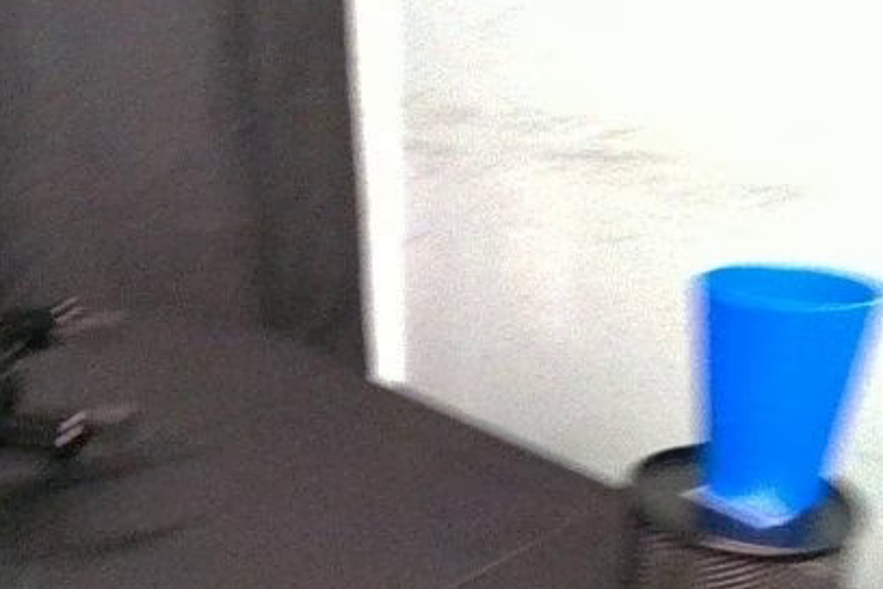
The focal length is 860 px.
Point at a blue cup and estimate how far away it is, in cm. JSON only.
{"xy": [786, 334], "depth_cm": 27.8}
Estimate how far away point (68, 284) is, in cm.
87.3
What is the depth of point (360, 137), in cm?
107.0
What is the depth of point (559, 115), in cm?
85.4
